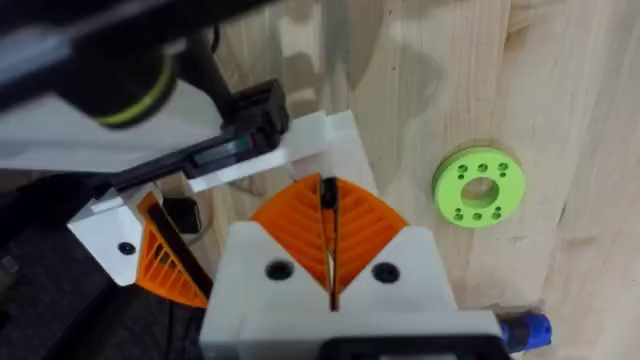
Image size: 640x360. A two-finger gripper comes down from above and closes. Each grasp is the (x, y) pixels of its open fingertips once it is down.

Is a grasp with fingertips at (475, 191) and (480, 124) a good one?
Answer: Yes

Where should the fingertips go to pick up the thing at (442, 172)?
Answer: [[470, 187], [531, 153]]

